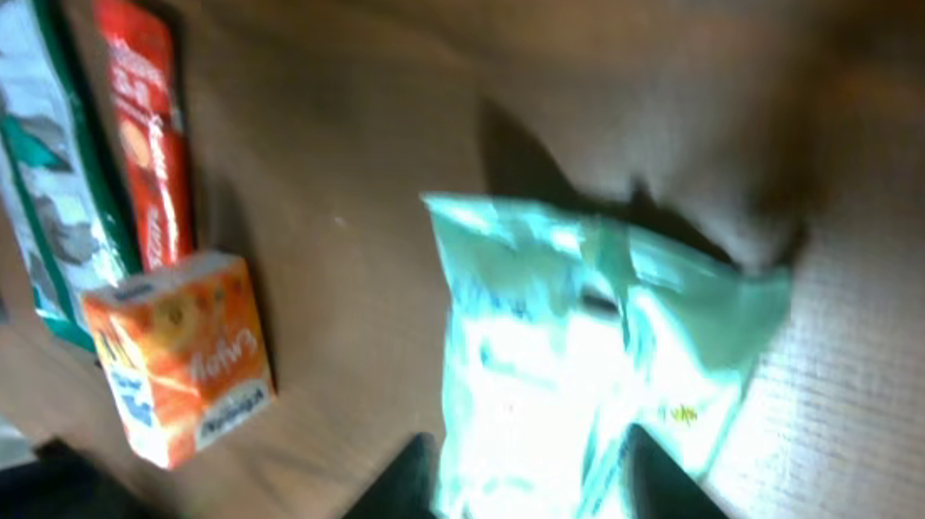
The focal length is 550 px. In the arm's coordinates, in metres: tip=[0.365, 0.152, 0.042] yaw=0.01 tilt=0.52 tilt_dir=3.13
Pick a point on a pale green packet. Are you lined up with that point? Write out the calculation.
Pale green packet: at (610, 328)
Spot straight below the gripper: (588, 384)
Offset right in the image ~ 0.003 m
Offset up in the image ~ 0.014 m
Image right, in the arm's axes = (cos(yaw), sin(yaw)) = (cos(0.01), sin(0.01)) = (1.000, 0.010)
Image up, in the arm's axes = (-sin(yaw), cos(yaw)) = (-0.010, 1.000)
Move = offset right * image right + offset up * image up = 0.003 * (1.000, 0.010) + 0.014 * (-0.010, 1.000) = (0.003, 0.014) m
New position = tip + move = (0.365, 0.152) + (0.003, 0.014) = (0.368, 0.166) m
Length of the move = sqrt(0.003**2 + 0.014**2) = 0.014 m
Lined up (within 0.02 m)? 0.014 < 0.02, so yes
